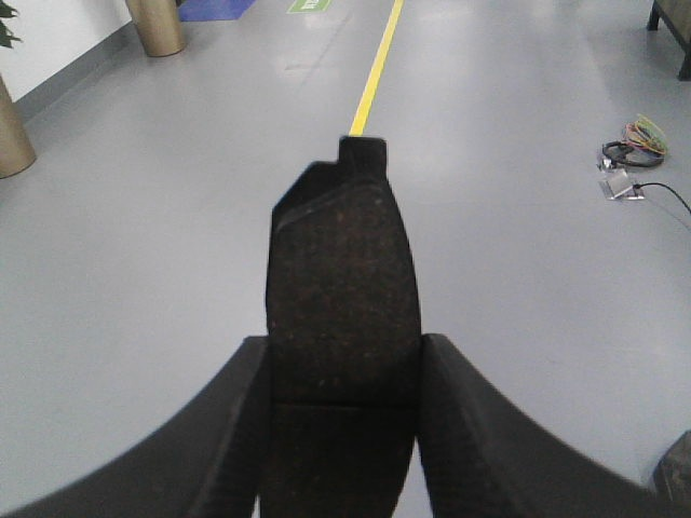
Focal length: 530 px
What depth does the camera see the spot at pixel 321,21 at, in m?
Roughly 3.51m from the viewpoint.
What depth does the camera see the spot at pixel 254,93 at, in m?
Roughly 2.74m from the viewpoint.
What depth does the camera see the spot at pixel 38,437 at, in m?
Roughly 1.29m from the viewpoint.
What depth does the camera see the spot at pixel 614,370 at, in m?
Roughly 1.30m from the viewpoint.
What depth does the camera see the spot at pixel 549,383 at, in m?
Roughly 1.29m from the viewpoint.
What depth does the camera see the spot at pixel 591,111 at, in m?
Roughly 2.28m from the viewpoint.
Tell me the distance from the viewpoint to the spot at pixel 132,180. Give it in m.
2.19m, roughly.
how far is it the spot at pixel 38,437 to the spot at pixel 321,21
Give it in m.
Around 2.99m, point to point.
